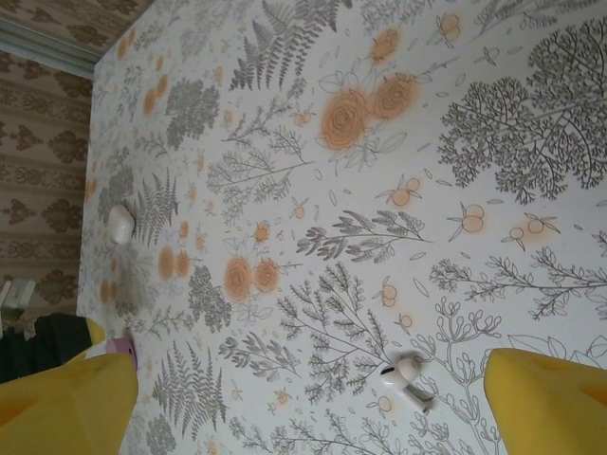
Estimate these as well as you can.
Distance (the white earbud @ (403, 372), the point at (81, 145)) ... 31.8 inches
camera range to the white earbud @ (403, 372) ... 8.4 inches
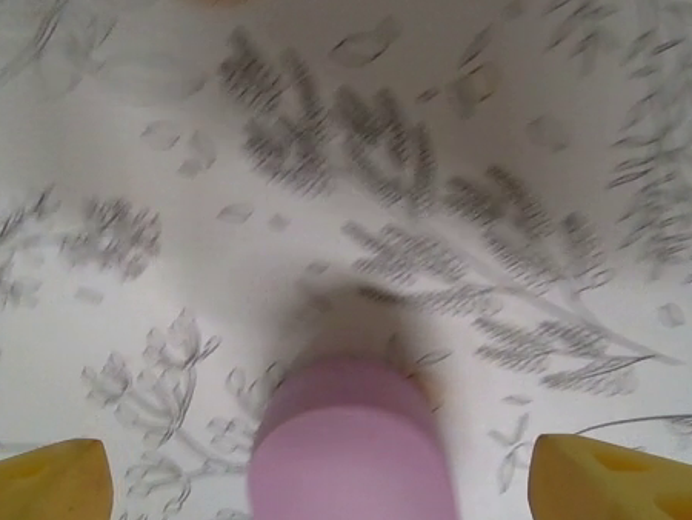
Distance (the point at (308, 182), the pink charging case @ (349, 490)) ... 2.4 inches
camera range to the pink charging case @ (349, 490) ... 4.6 inches
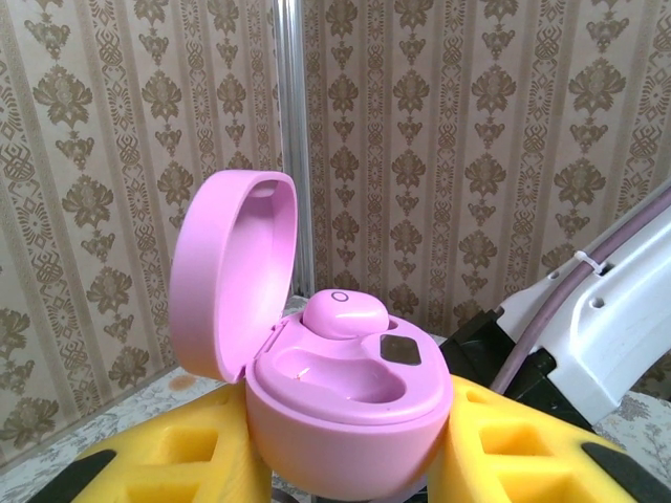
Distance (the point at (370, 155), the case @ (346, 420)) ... 30.3 inches
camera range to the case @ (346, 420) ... 2.4 inches
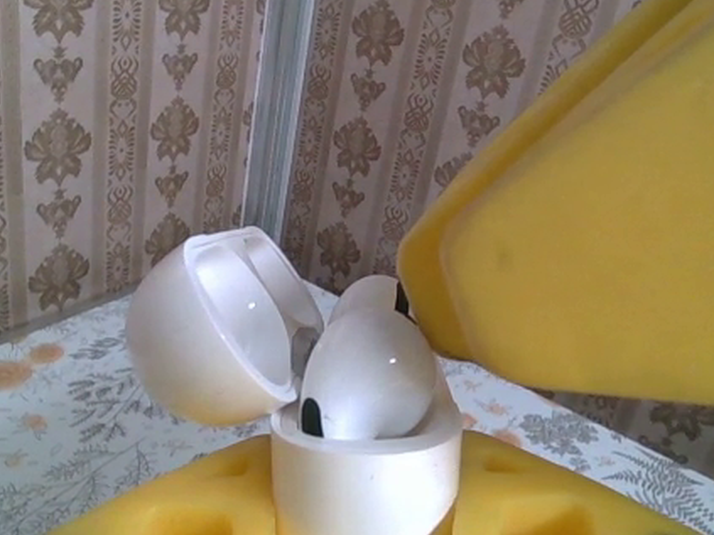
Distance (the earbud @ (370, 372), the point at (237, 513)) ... 0.8 inches
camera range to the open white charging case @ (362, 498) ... 2.6 inches
